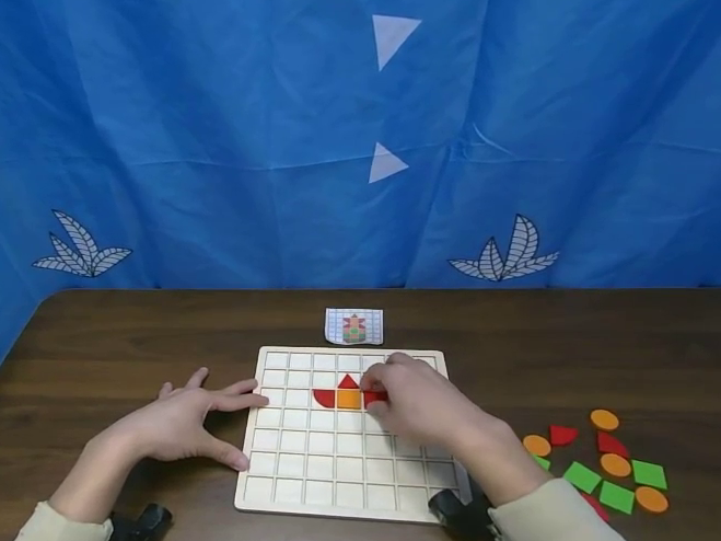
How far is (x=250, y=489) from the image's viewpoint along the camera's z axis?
0.47 meters

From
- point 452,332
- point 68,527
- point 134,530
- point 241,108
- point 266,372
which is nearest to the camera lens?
point 68,527

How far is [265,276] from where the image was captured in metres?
0.70

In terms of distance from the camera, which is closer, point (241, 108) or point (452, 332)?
point (241, 108)

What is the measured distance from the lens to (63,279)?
69.1 cm

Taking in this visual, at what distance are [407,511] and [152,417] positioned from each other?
10.07 inches

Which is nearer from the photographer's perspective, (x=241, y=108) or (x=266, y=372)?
(x=241, y=108)

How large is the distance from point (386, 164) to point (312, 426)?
34.2 cm

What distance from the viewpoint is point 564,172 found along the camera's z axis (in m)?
0.62

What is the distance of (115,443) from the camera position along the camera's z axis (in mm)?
402

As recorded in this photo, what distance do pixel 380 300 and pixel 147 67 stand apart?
1.395 feet

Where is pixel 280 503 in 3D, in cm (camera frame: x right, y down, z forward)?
(-7.5, 24.8, 46.5)

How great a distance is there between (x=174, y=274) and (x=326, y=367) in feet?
0.90

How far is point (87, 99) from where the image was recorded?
0.51 metres

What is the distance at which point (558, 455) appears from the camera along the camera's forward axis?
0.53 meters

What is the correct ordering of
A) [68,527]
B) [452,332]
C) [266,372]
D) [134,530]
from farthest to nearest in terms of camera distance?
[452,332] > [266,372] > [134,530] > [68,527]

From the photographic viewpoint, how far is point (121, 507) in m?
0.43

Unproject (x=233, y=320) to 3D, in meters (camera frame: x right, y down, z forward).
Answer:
(-0.170, 0.075, 0.658)

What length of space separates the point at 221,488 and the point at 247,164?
1.267 feet

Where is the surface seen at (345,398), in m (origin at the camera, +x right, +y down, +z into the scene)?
(-0.017, 0.160, 0.566)

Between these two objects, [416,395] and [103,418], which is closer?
[416,395]

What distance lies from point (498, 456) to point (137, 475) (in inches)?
13.39

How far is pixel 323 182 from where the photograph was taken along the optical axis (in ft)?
1.97
